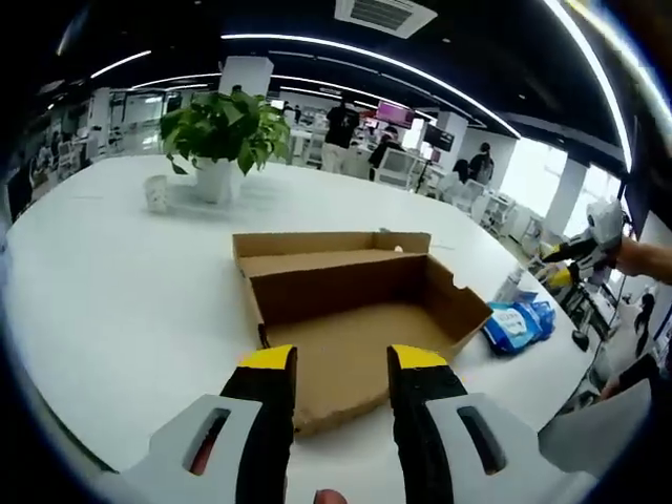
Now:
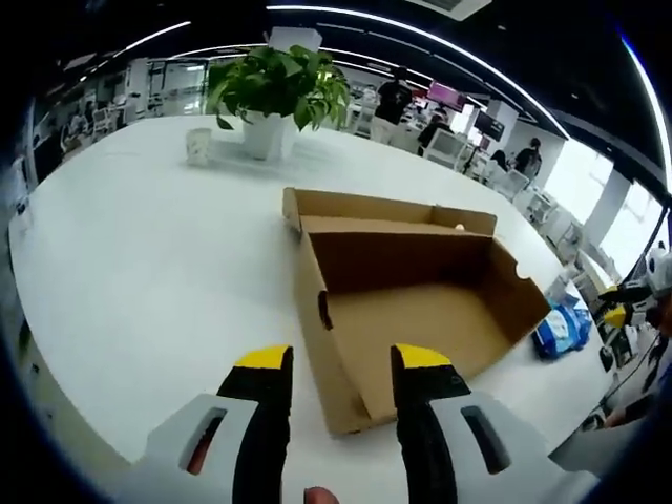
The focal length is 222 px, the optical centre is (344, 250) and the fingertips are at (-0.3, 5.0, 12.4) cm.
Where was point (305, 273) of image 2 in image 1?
[249, 310]
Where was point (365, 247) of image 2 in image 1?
[305, 281]
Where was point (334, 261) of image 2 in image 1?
[277, 297]
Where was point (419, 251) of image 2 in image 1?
[356, 278]
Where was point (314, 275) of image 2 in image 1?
[254, 312]
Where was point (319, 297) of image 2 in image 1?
[259, 330]
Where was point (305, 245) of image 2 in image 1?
[247, 287]
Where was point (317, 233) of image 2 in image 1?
[257, 277]
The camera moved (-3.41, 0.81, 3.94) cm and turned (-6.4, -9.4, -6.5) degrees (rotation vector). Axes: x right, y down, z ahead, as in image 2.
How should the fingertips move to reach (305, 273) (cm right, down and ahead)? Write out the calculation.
In image 1: (249, 310)
Lens distortion: too large to triangulate
Estimated depth ≈ 18.4 cm
Right of the camera = (x − centre x) × depth / focal length = (305 − 344) × 18.4 / 222 = -3.2 cm
Down from the camera = (y − centre y) × depth / focal length = (273 − 250) × 18.4 / 222 = 1.9 cm
Offset = (right, down, depth) − fingertips = (-3.2, 1.9, 18.4) − (-0.3, 5.0, 12.4) = (-2.9, -3.1, 6.0) cm
Would the fingertips close on that exact spot? no
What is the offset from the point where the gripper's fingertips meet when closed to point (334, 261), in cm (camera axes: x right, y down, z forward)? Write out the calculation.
In image 1: (277, 297)
Lens distortion: too large to triangulate
Estimated depth ≈ 22.5 cm
Right of the camera = (x − centre x) × depth / focal length = (334 − 344) × 22.5 / 222 = -1.0 cm
Down from the camera = (y − centre y) × depth / focal length = (261 − 250) × 22.5 / 222 = 1.1 cm
Offset = (right, down, depth) − fingertips = (-1.0, 1.1, 22.5) − (-0.3, 5.0, 12.4) = (-0.7, -3.9, 10.1) cm
Would the fingertips close on that exact spot? no
